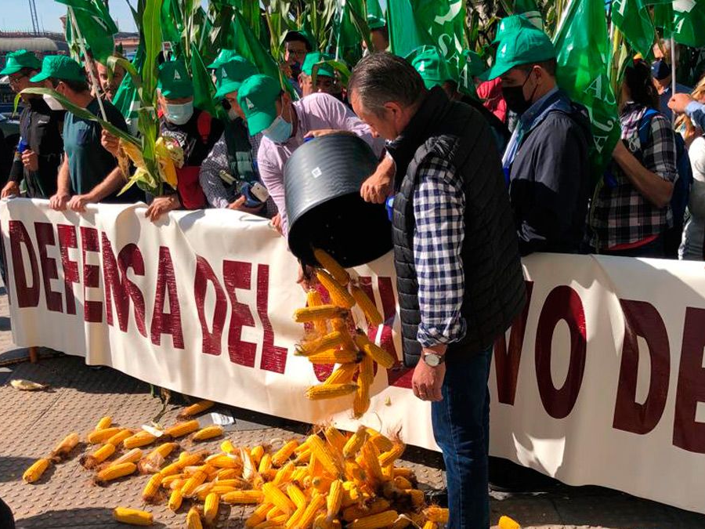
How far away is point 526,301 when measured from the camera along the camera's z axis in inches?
109

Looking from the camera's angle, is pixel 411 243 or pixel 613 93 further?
pixel 613 93

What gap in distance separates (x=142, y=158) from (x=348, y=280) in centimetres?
190

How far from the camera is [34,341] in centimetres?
536

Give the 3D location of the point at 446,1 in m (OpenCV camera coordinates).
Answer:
(0.55, -1.52, 4.05)

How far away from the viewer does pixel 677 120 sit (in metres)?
4.76

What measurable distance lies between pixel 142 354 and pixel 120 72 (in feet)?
11.3

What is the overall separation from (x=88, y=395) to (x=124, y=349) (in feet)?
1.60

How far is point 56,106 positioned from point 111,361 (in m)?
1.95

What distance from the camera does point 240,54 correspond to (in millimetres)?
5259

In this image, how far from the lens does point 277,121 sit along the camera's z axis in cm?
389

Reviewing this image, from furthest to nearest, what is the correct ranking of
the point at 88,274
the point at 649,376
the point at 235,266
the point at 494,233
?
1. the point at 88,274
2. the point at 235,266
3. the point at 649,376
4. the point at 494,233

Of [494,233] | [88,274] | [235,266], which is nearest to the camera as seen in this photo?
[494,233]

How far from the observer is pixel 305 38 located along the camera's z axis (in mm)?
7413

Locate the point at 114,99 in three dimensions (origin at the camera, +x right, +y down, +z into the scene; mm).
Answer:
(-1908, -1325, 5794)

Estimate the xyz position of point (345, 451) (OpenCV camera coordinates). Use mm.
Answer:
(-28, 823, 3098)

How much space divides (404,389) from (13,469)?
218 centimetres

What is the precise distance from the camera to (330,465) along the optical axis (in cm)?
304

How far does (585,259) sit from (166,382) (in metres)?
2.76

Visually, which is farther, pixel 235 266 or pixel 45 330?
pixel 45 330

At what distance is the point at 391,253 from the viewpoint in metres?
3.43

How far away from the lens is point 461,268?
2.31 m

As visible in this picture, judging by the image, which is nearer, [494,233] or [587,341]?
[494,233]
